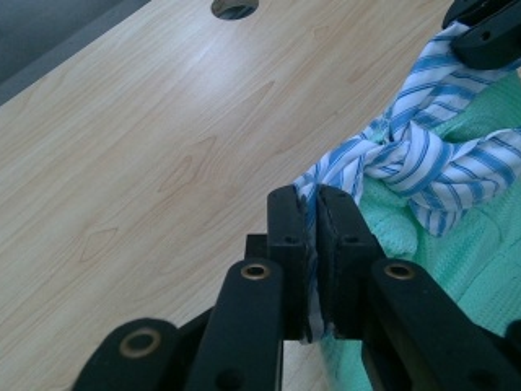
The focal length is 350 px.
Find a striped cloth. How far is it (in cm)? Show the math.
Pixel: (448, 175)
Endpoints: (385, 112), (480, 203)
Span in pixels = √((480 - 385)² + (203 - 112)²) = 132 px
Actual span ≈ 4.2 cm
Depth = focal length · actual span / span in pixels = 350 · 4.2 / 132 = 11.1 cm
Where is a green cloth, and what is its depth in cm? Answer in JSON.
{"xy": [520, 264], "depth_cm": 20.4}
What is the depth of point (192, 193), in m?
0.253
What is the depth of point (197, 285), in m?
0.220
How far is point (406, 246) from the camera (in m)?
0.116
